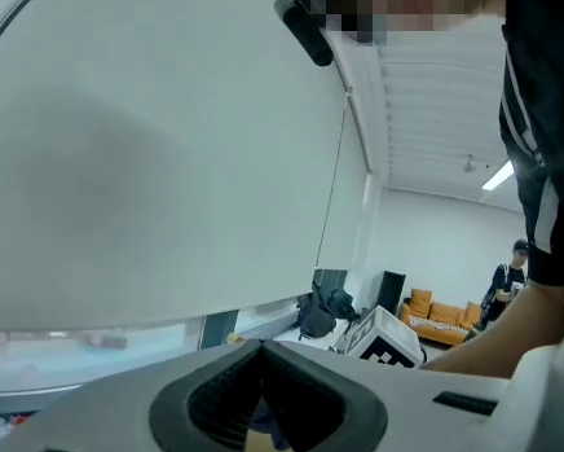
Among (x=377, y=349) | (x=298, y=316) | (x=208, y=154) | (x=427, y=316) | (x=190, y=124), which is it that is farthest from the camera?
(x=427, y=316)

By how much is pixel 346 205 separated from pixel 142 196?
1949 mm

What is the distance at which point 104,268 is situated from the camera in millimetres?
313

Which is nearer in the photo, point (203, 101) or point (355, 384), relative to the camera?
point (355, 384)

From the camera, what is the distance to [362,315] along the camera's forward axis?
10.779ft

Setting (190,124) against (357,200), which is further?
(357,200)

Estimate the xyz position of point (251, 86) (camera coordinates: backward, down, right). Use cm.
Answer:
(-64.9, -52.4, -10.0)

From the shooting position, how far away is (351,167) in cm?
208.8

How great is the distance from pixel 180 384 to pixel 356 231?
3.059 metres

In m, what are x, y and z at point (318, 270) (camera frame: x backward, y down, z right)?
(-1.936, 0.440, 0.378)

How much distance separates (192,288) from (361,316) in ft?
11.577

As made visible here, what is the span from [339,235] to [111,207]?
6.256 feet

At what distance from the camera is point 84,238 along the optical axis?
0.908 ft

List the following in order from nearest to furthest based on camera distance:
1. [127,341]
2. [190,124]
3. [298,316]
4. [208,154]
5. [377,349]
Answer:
[377,349], [190,124], [208,154], [127,341], [298,316]

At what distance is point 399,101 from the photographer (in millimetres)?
2073

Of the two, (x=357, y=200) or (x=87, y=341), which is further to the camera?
(x=357, y=200)

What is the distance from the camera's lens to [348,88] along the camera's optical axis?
169.8 cm

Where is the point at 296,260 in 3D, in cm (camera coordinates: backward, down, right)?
(-115.6, 20.8, 9.1)

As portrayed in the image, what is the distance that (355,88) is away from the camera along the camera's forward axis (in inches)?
68.07

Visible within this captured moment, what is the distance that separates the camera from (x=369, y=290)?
11.423 feet

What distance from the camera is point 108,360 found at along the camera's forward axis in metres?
0.466

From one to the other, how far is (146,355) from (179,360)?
880 mm

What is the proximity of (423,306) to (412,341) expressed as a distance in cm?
407.8
